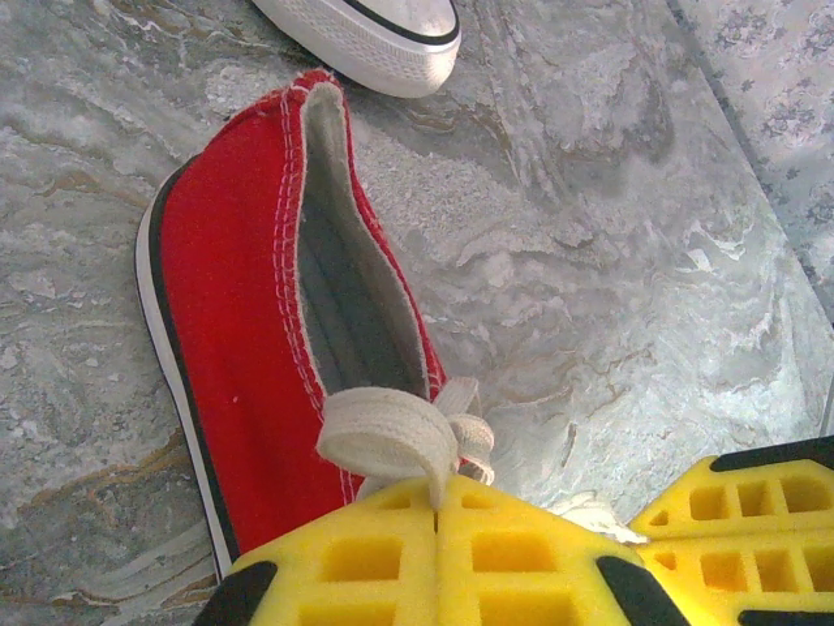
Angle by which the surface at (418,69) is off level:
66°
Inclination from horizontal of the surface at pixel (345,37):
78°
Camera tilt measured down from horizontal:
50°
